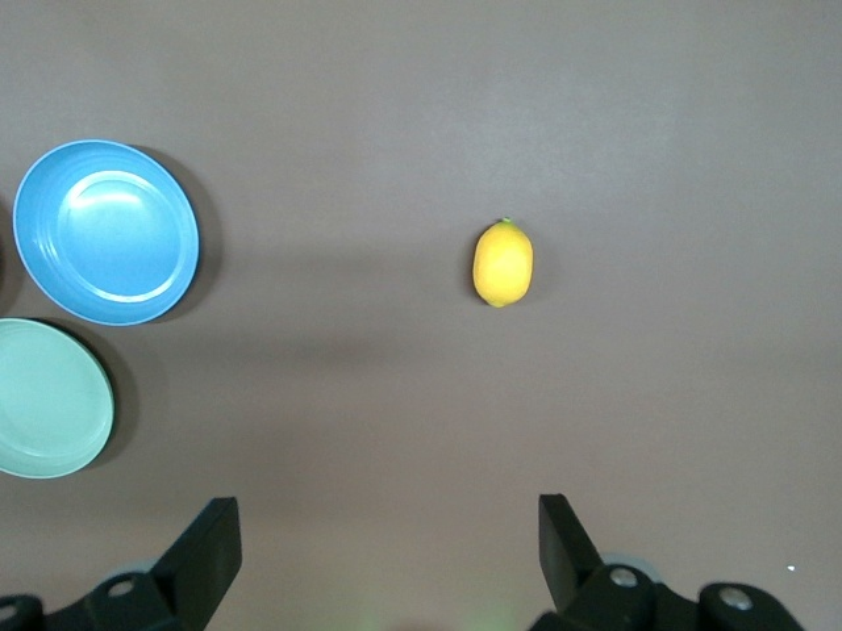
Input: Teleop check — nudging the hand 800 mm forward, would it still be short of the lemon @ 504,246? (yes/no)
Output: no
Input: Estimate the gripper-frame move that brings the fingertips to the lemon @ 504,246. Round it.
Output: right: 0.09 m; up: 0.09 m; forward: 0.36 m
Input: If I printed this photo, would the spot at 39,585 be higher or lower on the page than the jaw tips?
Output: lower
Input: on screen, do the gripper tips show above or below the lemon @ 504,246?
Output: below
